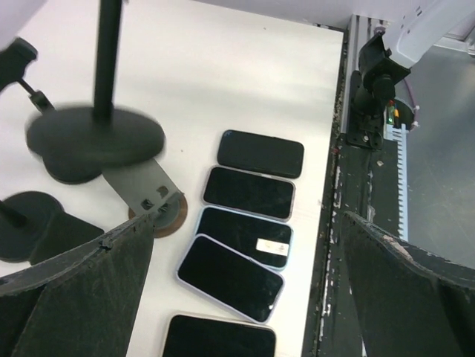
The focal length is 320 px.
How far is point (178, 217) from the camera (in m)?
0.511
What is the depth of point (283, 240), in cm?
50.1
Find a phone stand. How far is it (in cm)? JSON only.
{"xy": [10, 61], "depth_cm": 37.2}
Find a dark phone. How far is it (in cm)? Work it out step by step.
Location: (200, 338)
Edge pixels: (167, 335), (274, 335)
Apparent size = 274 − 167 = 107 px
Actual size ≈ 14.4 cm
Depth = focal length × actual size ÷ apparent size = 320 × 14.4 ÷ 107 = 43.1 cm
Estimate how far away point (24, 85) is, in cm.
41.9
